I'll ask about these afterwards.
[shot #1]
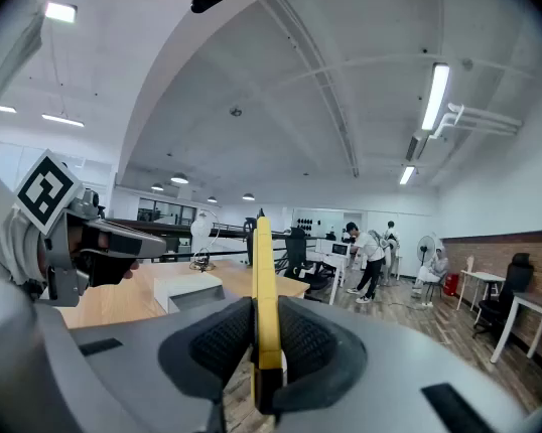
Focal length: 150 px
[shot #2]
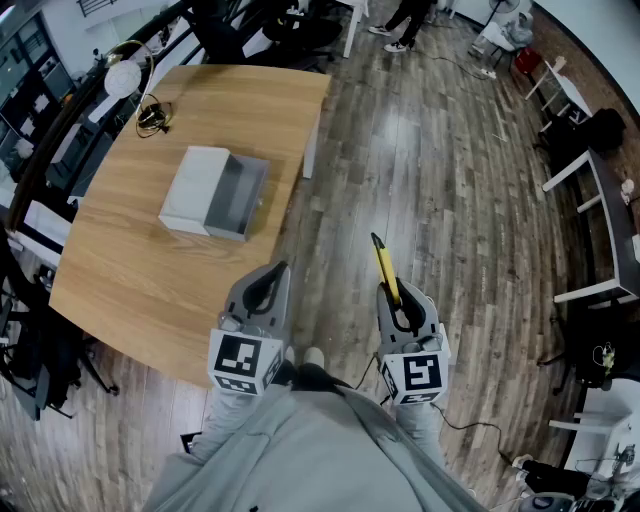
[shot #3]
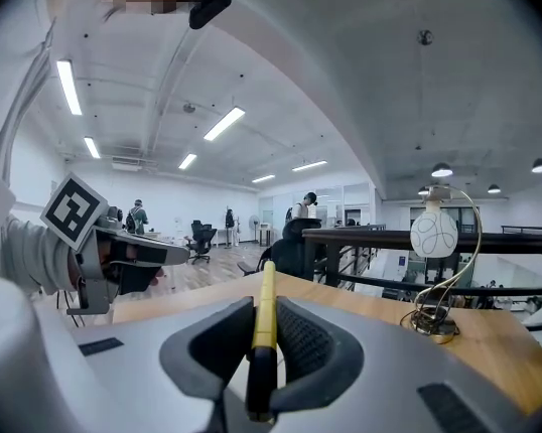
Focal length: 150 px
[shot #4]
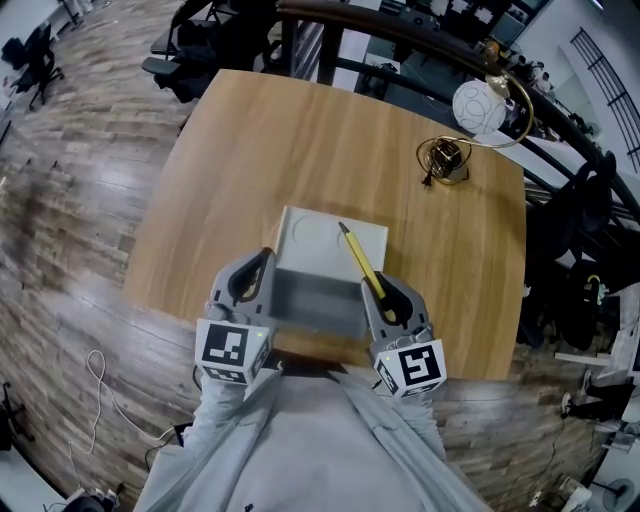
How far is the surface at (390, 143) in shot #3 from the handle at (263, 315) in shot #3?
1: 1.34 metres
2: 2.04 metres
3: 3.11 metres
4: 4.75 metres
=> 4
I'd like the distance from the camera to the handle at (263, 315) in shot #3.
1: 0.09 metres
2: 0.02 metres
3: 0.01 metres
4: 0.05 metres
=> 1
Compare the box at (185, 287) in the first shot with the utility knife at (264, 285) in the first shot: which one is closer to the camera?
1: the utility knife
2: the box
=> 1
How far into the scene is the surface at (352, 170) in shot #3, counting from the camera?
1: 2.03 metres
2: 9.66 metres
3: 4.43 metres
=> 3
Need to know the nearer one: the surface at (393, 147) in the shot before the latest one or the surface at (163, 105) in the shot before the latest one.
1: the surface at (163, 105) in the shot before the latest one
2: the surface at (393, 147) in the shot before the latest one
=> 1
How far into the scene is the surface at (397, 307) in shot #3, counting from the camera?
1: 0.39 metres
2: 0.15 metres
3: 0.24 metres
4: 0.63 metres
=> 1
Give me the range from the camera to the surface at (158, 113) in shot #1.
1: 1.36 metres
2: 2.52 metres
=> 2
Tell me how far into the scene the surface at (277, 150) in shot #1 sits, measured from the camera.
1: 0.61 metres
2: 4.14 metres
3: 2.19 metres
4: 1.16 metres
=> 2
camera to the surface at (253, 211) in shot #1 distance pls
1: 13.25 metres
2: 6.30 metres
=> 2
